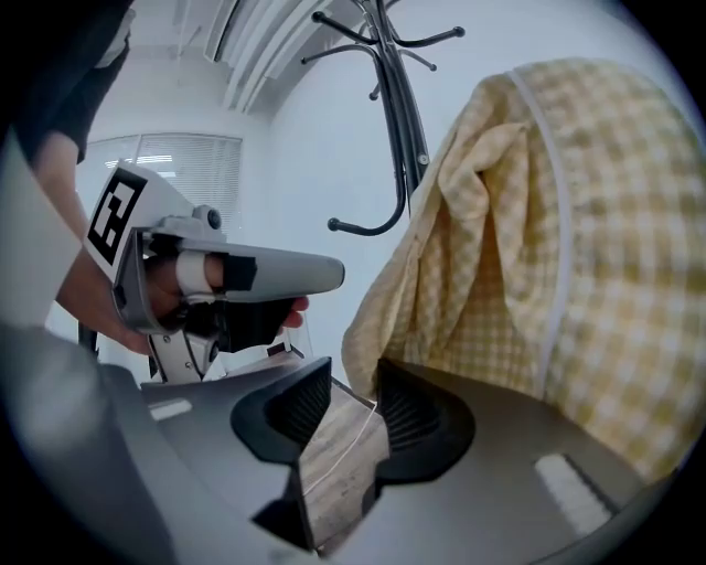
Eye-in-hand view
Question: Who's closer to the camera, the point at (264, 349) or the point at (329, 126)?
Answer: the point at (329, 126)

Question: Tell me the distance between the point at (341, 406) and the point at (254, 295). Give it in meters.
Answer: 1.259 metres

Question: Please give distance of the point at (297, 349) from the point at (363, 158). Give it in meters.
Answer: 1.745 metres

